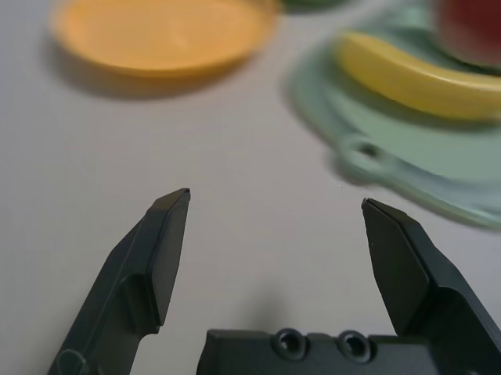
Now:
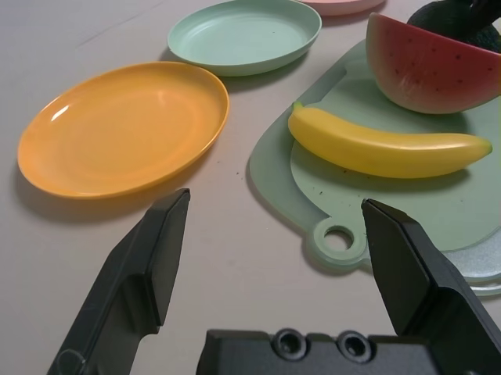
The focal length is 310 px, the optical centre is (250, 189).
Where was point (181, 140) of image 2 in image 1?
[222, 42]
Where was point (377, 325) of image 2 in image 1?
hidden
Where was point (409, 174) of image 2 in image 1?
[447, 110]
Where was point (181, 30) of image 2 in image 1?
out of view
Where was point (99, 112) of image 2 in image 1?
[139, 1]
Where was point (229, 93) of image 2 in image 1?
[279, 11]
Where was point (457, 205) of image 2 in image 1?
[487, 148]
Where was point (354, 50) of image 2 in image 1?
out of view
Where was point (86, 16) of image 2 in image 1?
out of view
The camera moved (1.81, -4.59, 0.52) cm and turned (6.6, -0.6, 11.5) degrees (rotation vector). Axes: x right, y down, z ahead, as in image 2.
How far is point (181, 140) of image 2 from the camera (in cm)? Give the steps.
Match in image 1: (222, 42)
Lens distortion: small
Corrected for the turn = (222, 42) rotated by (-6.6, 0.6, -11.5) degrees = (202, 91)
Shift in y = 91 - 140 = -49 px
Pixels from centre = 91 - 189 = -98 px
Depth = (focal length * move down - pixels from centre * move ahead) / shift = (310 * (-4.59) - (-98) * 0.52) / (-49) = (-1422.9 - (-50.96)) / (-49) = -1371.94 / (-49) = 28.0 cm
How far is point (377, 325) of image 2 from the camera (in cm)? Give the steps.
Match in image 1: hidden, so can't triangulate
Depth ≈ 16.6 cm
